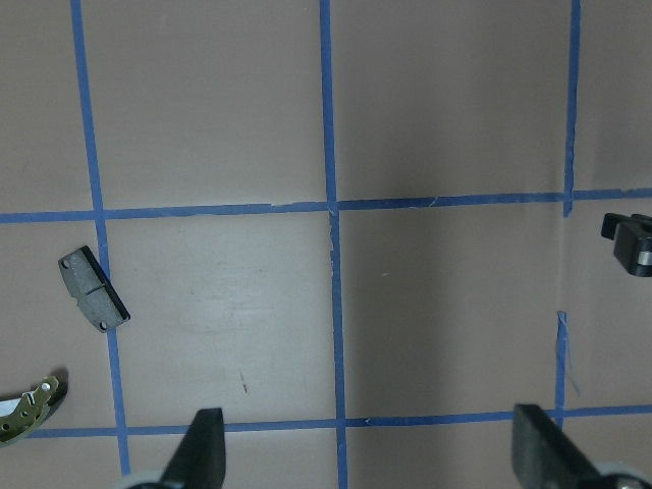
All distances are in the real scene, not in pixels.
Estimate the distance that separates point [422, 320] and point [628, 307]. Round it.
about 22 cm
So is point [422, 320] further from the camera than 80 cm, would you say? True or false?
false
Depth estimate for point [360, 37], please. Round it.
about 46 cm
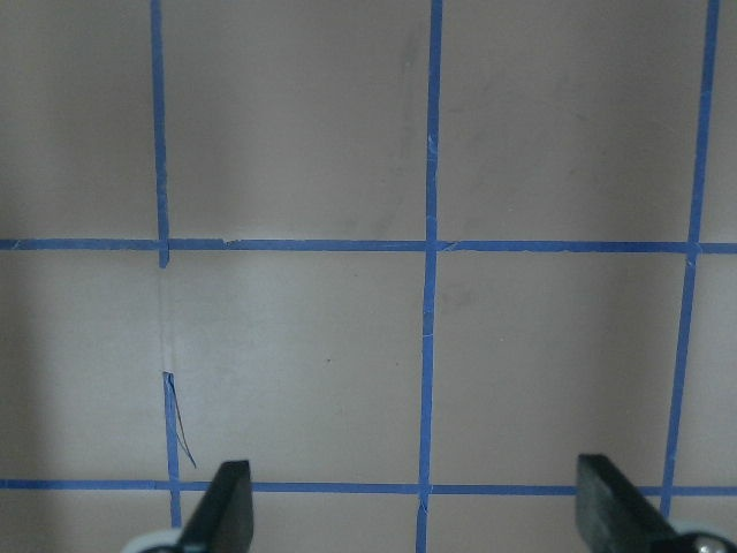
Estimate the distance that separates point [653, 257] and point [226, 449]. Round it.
about 44 cm
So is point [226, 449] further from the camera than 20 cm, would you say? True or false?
true
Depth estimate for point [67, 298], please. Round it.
about 50 cm
